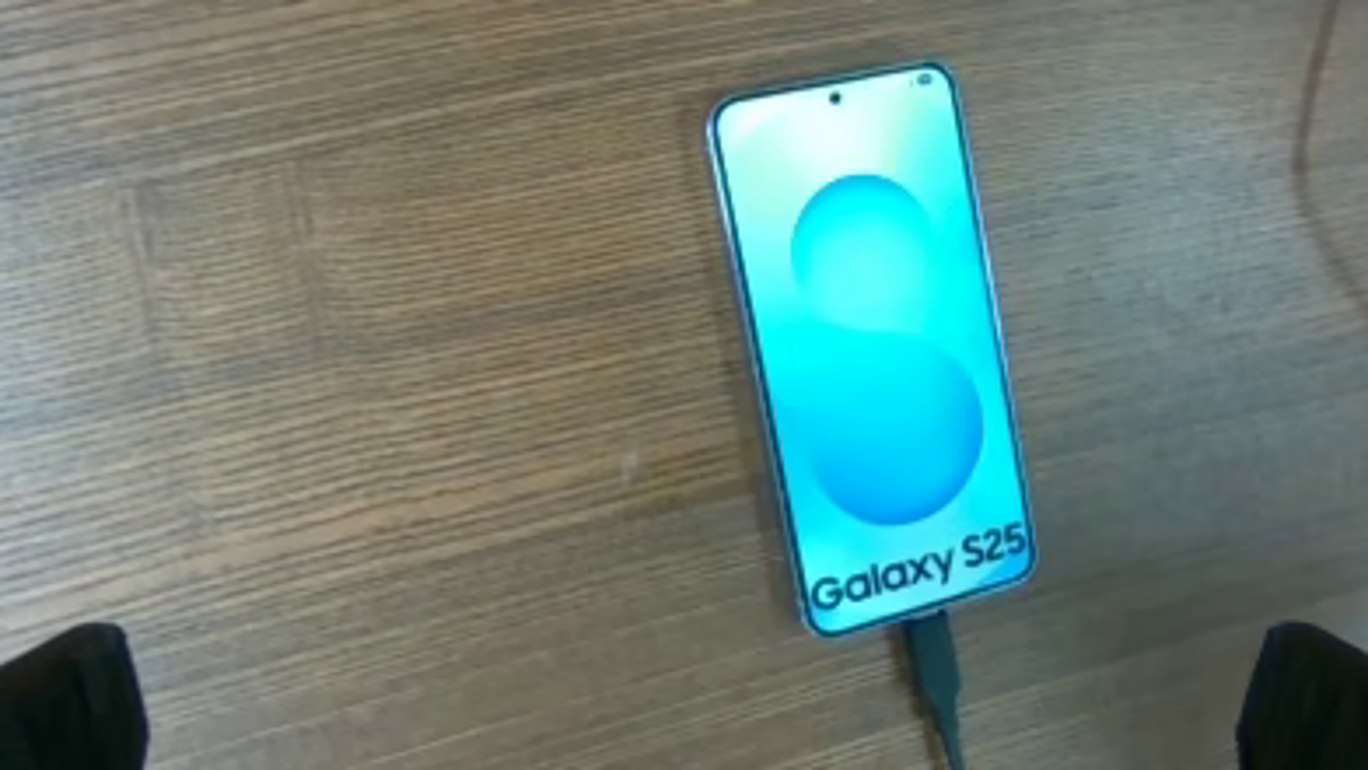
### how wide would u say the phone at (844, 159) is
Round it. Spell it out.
seven centimetres

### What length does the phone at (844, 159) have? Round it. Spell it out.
fourteen centimetres

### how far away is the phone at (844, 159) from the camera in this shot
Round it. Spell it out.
thirty centimetres

